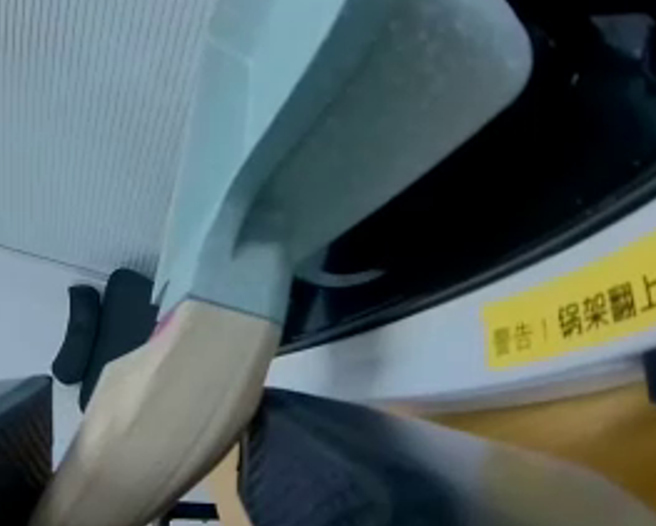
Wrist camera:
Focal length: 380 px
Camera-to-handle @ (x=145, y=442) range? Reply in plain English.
The scene depth at the handle @ (x=145, y=442) is 8.1 centimeters.
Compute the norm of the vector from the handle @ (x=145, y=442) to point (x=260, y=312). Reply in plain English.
distance from the handle @ (x=145, y=442) to point (x=260, y=312) is roughly 4.2 centimeters
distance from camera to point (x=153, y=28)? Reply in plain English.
Point (x=153, y=28) appears at a camera distance of 64.0 centimeters.
